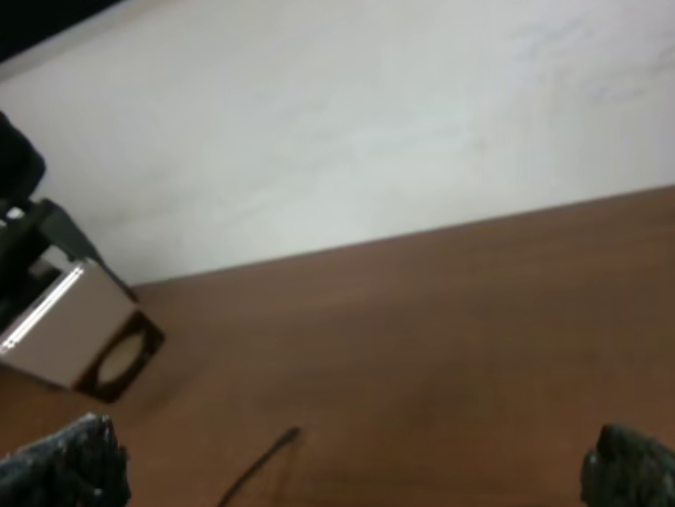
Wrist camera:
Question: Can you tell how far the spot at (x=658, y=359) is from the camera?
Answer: 13.7 inches from the camera.

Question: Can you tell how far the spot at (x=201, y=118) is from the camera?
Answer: 26.7 inches from the camera.

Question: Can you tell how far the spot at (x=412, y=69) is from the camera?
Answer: 22.1 inches from the camera.

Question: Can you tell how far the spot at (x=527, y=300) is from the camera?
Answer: 18.2 inches from the camera.

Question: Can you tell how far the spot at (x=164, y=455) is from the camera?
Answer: 18.1 inches from the camera.

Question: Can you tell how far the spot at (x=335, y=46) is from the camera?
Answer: 22.7 inches from the camera.

